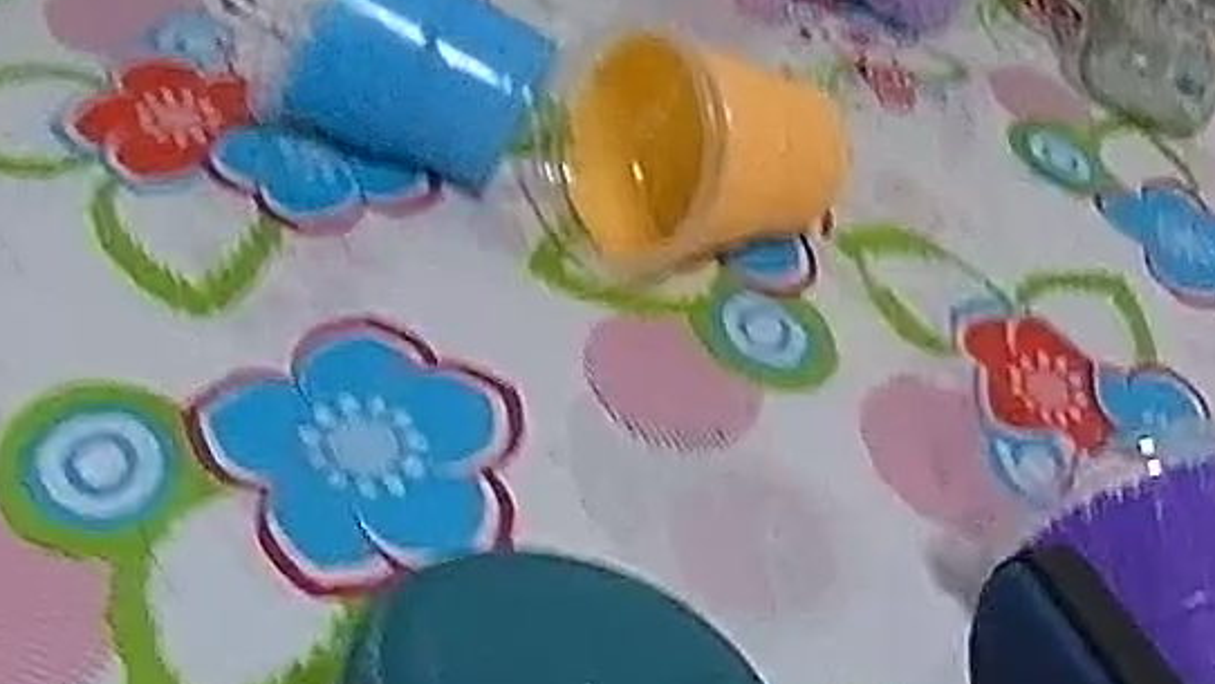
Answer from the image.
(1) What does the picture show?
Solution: A blue cup and an orange cup lie on their sides on a flower-patterned cloth, with teal, dark blue and purple objects partly in view at the bottom.
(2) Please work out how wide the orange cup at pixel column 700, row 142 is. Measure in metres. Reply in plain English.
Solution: Approximately 0.093m.
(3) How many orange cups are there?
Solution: There is one orange cup.
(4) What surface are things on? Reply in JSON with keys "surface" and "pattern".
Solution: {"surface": "white cloth or covering", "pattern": "colourful flowers and circles"}
